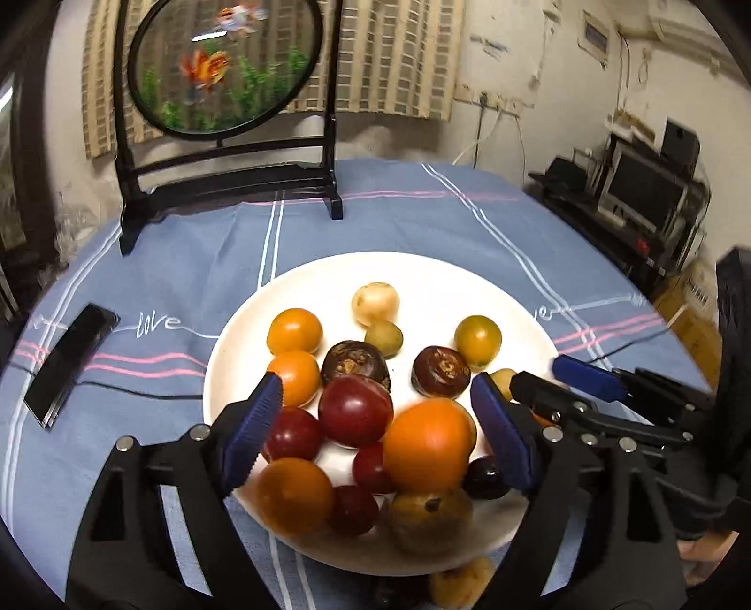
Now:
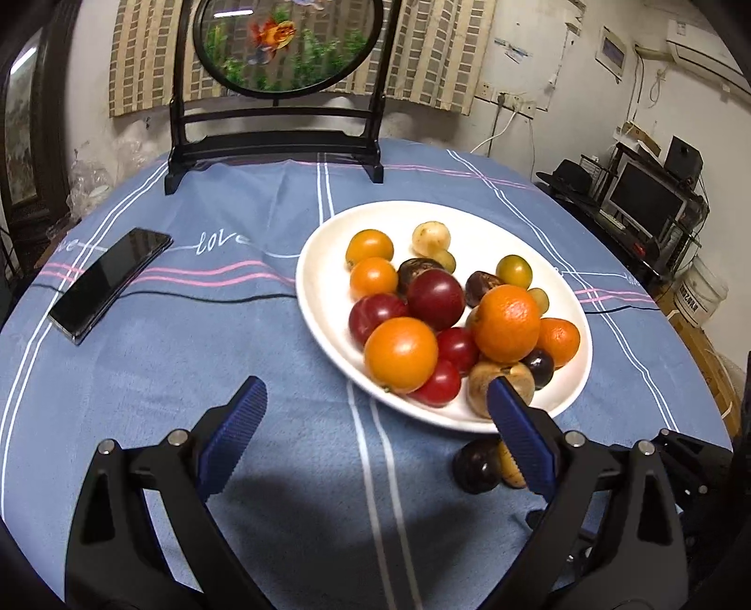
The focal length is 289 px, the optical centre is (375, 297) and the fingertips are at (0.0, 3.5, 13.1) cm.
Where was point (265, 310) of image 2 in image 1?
[189, 411]
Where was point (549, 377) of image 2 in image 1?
[502, 492]
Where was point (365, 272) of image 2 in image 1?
[279, 372]
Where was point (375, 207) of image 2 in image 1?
[312, 267]
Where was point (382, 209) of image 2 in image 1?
[321, 268]
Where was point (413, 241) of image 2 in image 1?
[352, 309]
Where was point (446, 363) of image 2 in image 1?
[361, 494]
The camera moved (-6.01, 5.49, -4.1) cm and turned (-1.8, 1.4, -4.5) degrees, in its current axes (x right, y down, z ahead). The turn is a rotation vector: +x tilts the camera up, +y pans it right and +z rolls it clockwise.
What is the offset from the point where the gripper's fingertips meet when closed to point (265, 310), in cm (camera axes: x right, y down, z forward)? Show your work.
Match in image 1: (189, 411)
Lens distortion: too large to triangulate
Depth ≈ 20.4 cm
Right of the camera ≈ -8.2 cm
Down from the camera ≈ 1.0 cm
From the fingertips = (right, down, depth) - fingertips = (-8.2, 1.0, 20.4) - (0.0, 3.5, 13.1) = (-8.2, -2.5, 7.3) cm
Would closing now pinch that exact spot? no
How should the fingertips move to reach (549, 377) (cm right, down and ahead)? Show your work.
Match in image 1: (502, 492)
Lens distortion: too large to triangulate
Depth ≈ 17.4 cm
Right of the camera ≈ 12.5 cm
Down from the camera ≈ 5.8 cm
From the fingertips = (right, down, depth) - fingertips = (12.5, 5.8, 17.4) - (0.0, 3.5, 13.1) = (12.5, 2.3, 4.3) cm
Would closing now pinch that exact spot? no
